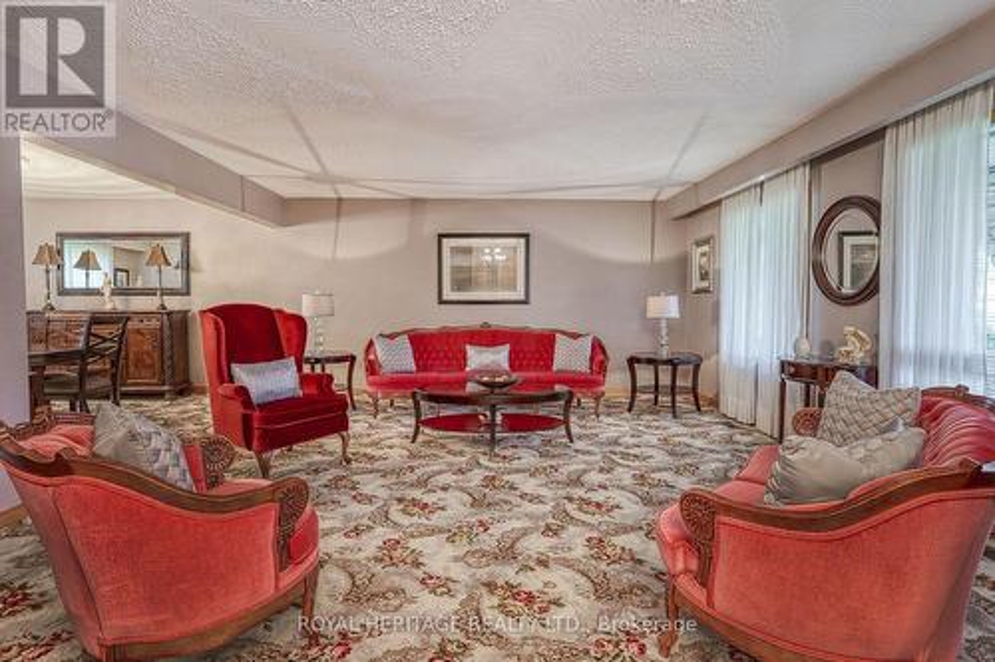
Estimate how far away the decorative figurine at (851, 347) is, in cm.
362.9
